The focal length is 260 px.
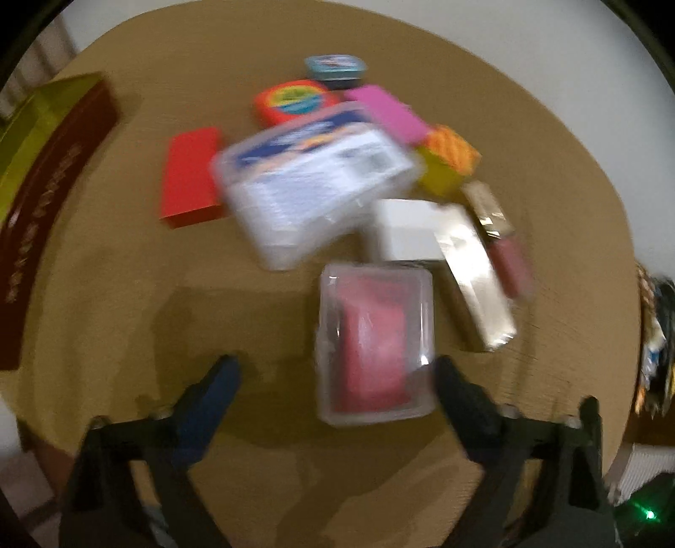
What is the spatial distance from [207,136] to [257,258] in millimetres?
89

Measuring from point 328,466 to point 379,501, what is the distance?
4.5cm

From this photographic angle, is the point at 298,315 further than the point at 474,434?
Yes

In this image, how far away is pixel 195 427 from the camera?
64mm

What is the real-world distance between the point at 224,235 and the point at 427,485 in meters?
0.200

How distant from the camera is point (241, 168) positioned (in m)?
0.120

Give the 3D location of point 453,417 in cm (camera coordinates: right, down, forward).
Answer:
(4.3, 4.9, 8.2)

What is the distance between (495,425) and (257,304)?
0.119 m

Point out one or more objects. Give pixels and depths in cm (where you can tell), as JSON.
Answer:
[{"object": "clear case", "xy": [375, 341]}, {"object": "red card", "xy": [190, 176], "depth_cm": 12.5}]

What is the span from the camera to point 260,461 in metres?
0.116

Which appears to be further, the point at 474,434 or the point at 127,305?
the point at 127,305

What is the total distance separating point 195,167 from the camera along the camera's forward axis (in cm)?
12.6

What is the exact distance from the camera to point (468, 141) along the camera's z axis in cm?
18.5

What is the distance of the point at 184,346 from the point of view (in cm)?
12.3

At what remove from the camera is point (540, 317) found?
164 mm

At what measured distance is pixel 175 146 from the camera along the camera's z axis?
0.127 metres

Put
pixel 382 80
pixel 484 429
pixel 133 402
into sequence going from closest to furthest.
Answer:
pixel 484 429 < pixel 133 402 < pixel 382 80

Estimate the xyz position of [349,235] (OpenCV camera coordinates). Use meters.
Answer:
(0.007, -0.028, 0.145)
